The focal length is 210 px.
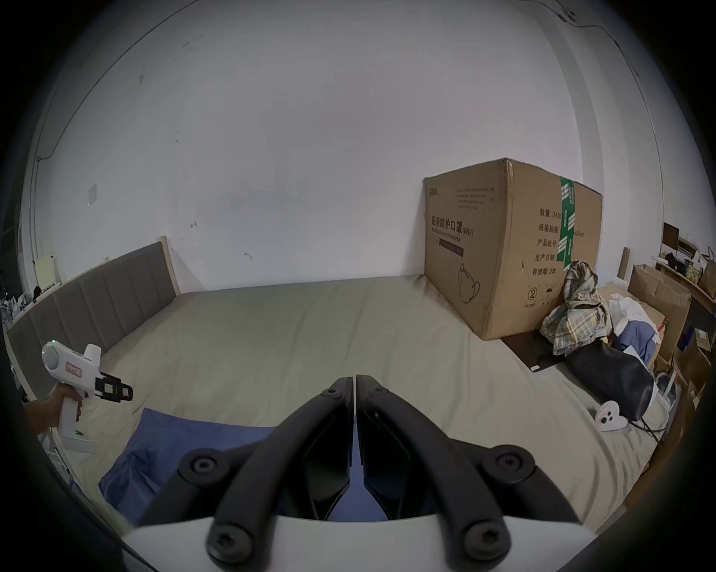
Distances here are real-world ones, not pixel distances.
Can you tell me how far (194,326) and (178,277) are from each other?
64.6 centimetres

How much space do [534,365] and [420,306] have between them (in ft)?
1.449

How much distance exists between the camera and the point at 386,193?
941 mm

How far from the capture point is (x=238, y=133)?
77.3cm

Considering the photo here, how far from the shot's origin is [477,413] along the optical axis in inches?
12.75

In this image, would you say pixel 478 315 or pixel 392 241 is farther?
pixel 392 241

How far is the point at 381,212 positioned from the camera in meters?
0.974

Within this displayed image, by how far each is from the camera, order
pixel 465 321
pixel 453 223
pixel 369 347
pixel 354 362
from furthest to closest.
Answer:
pixel 453 223 > pixel 465 321 > pixel 369 347 > pixel 354 362

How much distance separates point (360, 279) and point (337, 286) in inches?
5.61

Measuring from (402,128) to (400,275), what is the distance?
75.1 cm

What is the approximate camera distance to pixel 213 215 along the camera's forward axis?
92.3 cm

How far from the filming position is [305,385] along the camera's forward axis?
1.419 feet

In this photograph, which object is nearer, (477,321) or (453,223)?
(477,321)

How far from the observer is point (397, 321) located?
66.7cm

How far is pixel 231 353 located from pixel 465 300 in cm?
75.6

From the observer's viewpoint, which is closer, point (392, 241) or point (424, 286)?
point (424, 286)

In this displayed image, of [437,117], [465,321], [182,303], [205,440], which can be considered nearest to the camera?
[205,440]

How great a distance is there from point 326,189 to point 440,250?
23.06 inches

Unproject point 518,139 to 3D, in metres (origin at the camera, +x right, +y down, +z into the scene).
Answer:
(0.934, -0.861, 0.798)

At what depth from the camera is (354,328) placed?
0.641 meters

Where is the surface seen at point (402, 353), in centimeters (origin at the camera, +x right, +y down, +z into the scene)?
(11.5, 17.2, 51.8)

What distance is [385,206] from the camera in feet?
3.161

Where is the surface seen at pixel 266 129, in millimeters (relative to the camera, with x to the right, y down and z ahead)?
(-447, -766, 785)
